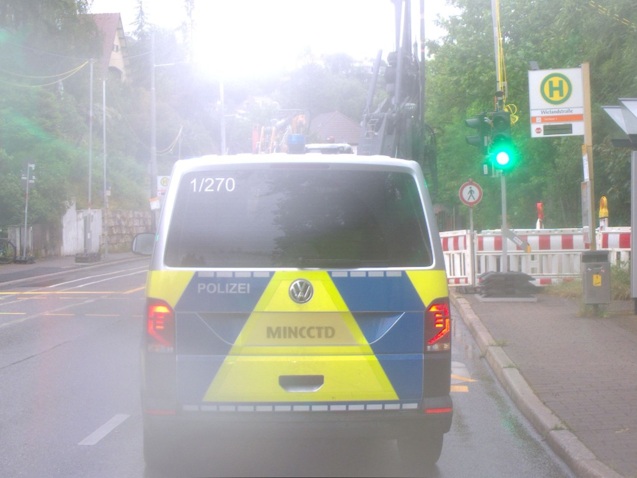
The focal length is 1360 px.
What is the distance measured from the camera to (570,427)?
969cm

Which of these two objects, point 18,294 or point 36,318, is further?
point 18,294

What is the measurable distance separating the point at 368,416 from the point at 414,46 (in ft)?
166

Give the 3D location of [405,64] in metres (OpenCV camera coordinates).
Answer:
(3.63, -7.29, 57.32)

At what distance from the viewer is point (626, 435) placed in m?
9.33

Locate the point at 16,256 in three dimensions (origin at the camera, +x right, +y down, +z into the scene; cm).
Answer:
(-875, 51, 3949)

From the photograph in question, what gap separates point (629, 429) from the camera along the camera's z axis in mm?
9539

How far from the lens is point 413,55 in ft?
186

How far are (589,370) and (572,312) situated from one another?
21.7 feet

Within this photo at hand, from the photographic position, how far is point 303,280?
24.8 feet

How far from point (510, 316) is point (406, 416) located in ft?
37.3

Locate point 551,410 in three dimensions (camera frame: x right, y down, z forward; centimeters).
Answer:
(182, 133, 1069)

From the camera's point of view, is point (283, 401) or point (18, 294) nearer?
point (283, 401)

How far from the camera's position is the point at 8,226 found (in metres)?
40.3

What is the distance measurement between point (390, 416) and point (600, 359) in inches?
260

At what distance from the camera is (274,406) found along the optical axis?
7538 millimetres

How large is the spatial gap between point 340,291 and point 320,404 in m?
0.63

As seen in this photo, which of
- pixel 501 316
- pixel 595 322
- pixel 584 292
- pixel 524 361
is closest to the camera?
pixel 524 361

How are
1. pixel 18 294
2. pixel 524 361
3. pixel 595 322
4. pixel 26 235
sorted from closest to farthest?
pixel 524 361, pixel 595 322, pixel 18 294, pixel 26 235

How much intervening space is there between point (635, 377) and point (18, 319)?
9975 millimetres

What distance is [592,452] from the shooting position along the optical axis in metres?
8.65

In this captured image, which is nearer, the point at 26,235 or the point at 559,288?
the point at 559,288

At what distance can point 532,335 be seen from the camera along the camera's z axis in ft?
53.7
